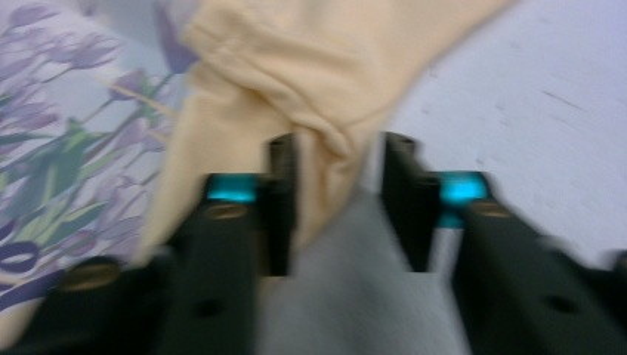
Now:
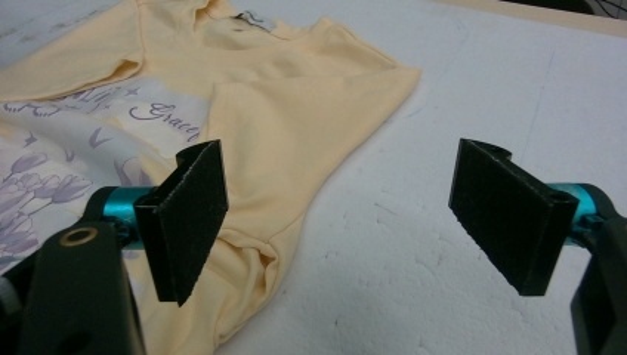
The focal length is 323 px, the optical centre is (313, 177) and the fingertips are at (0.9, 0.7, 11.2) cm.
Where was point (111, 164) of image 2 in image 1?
[148, 13]
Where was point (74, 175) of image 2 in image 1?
[97, 33]
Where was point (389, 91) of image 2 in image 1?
out of view
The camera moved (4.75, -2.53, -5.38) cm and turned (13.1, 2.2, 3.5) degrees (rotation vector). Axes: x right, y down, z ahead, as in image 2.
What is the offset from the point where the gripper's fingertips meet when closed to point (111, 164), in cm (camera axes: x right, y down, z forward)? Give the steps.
Match in image 1: (148, 13)
Lens distortion: small
Corrected for the turn = (148, 13) rotated by (-13.1, -2.2, -3.5) degrees = (139, 105)
Disparity in y = 105 - 164 = -59 px
Pixels from centre = 105 - 177 = -72 px
Depth = (focal length * move down - pixels from centre * move ahead) / disparity = (323 * (-2.53) - (-72) * (-5.38)) / (-59) = (-817.19 - 387.36) / (-59) = -1204.55 / (-59) = 20.4 cm
Right of the camera = (x - centre x) * depth / focal length = (111 - 313) * 20.4 / 323 = -12.8 cm
Down from the camera = (y - centre y) * depth / focal length = (164 - 177) * 20.4 / 323 = -0.8 cm
From the fingertips = (right, down, depth) - fingertips = (-12.8, -0.8, 20.4) - (0.9, 0.7, 11.2) = (-13.7, -1.5, 9.2) cm
Between the fingers? no
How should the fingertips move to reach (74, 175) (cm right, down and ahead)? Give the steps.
Match in image 1: (97, 33)
Lens distortion: small
Corrected for the turn = (97, 33) rotated by (-13.1, -2.2, -3.5) degrees = (88, 125)
Disparity in y = 125 - 175 = -50 px
Pixels from centre = 125 - 177 = -52 px
Depth = (focal length * move down - pixels from centre * move ahead) / disparity = (323 * (-2.53) - (-52) * (-5.38)) / (-50) = (-817.19 - 279.76) / (-50) = -1096.95 / (-50) = 21.9 cm
Right of the camera = (x - centre x) * depth / focal length = (74 - 313) * 21.9 / 323 = -16.2 cm
Down from the camera = (y - centre y) * depth / focal length = (175 - 177) * 21.9 / 323 = -0.1 cm
From the fingertips = (right, down, depth) - fingertips = (-16.2, -0.1, 21.9) - (0.9, 0.7, 11.2) = (-17.1, -0.8, 10.7) cm
Between the fingers? no
